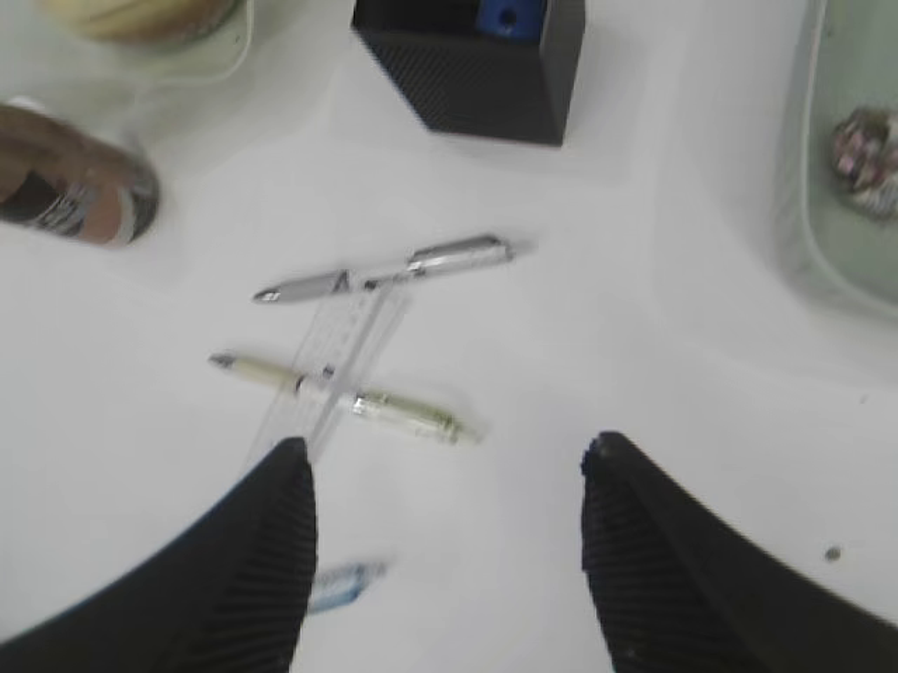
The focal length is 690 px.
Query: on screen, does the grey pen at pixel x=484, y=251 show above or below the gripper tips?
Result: above
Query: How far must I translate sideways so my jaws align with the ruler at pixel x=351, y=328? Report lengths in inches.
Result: 2in to the left
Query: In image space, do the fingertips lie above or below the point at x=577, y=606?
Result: above
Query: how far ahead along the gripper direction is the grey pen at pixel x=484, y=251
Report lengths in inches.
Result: about 9in
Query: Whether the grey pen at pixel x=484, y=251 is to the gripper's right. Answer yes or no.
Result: yes
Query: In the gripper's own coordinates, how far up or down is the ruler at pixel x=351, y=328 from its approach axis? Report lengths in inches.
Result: 3in down
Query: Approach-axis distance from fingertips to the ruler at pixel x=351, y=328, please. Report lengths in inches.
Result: about 9in
